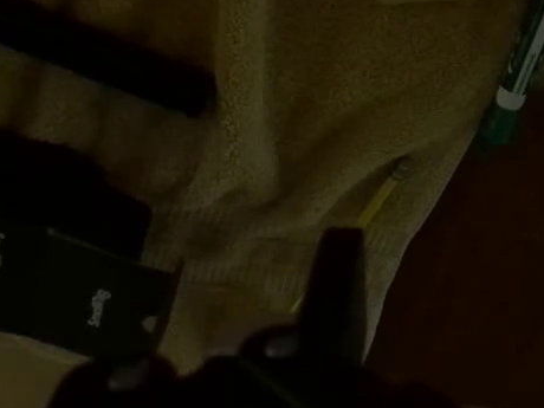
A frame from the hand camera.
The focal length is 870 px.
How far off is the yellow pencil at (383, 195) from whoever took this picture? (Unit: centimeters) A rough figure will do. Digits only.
54

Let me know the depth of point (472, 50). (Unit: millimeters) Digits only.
471

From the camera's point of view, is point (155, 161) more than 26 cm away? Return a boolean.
True

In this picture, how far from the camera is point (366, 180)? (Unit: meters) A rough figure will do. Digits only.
0.53

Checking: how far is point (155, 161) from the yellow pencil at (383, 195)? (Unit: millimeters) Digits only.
137

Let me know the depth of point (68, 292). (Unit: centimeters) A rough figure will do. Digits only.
49

